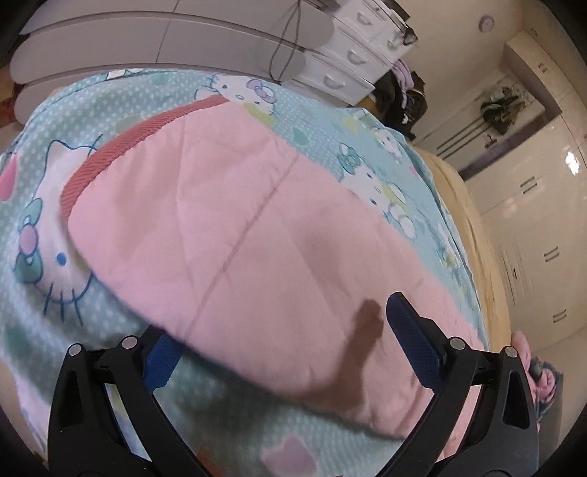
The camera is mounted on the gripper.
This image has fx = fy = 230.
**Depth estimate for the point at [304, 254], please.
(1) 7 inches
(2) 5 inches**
(2) 5 inches

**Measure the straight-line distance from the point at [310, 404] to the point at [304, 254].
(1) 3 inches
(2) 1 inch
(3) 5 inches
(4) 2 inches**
(1) 3 inches

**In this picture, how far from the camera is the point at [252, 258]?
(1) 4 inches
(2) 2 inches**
(1) 4 inches

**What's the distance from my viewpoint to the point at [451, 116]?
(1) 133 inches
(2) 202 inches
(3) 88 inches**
(3) 88 inches

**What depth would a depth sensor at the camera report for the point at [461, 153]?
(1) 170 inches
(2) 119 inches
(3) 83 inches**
(3) 83 inches

